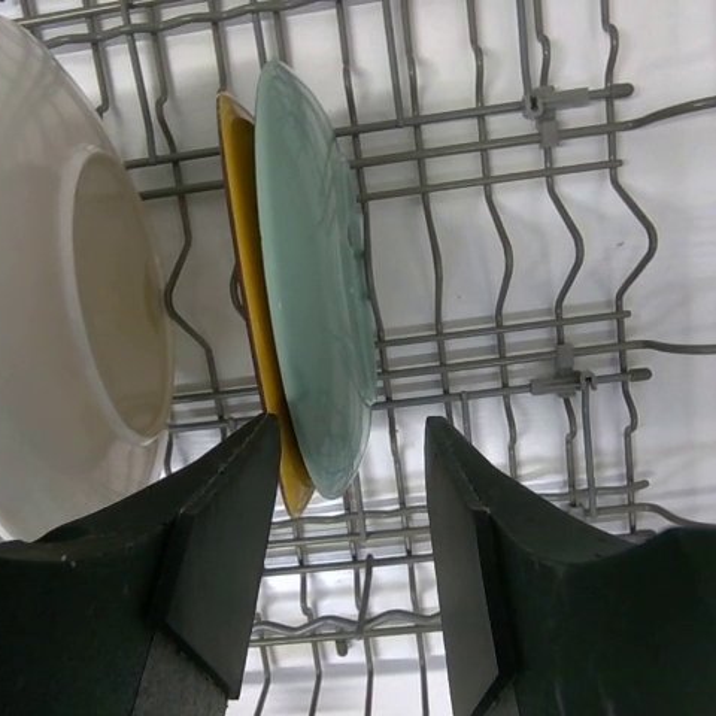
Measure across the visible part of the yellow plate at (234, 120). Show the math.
Physical span ≈ 12.3 cm
Edges: (229, 96), (297, 515)
Span in the image = √((297 − 229)² + (515 − 96)²) = 424 px
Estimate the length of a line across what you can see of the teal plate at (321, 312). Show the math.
Physical span ≈ 13.1 cm
Edges: (292, 70), (342, 494)
Span in the image = √((342 − 292)² + (494 − 70)²) = 427 px
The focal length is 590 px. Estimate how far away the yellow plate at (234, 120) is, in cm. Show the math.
Distance from the camera = focal length × physical span ÷ span in the image = 590 × 12.3 ÷ 424 = 17.1 cm
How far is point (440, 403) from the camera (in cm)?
29.3
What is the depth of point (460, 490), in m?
0.094
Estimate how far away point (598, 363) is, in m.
0.286
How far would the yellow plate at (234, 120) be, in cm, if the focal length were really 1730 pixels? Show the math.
Distance from the camera = focal length × physical span ÷ span in the image = 1730 × 12.3 ÷ 424 = 50.2 cm
